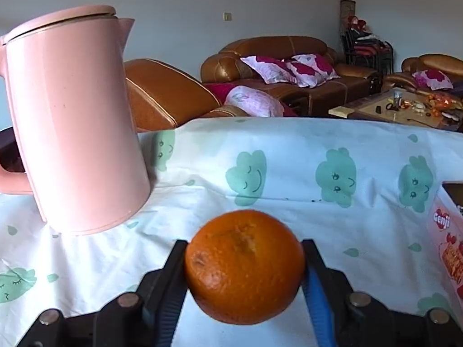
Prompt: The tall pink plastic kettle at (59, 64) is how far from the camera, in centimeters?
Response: 17.8

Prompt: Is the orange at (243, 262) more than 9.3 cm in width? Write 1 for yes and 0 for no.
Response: 0

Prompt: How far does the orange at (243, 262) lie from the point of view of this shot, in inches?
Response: 3.5

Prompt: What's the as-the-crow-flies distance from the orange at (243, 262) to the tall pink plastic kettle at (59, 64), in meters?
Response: 0.214

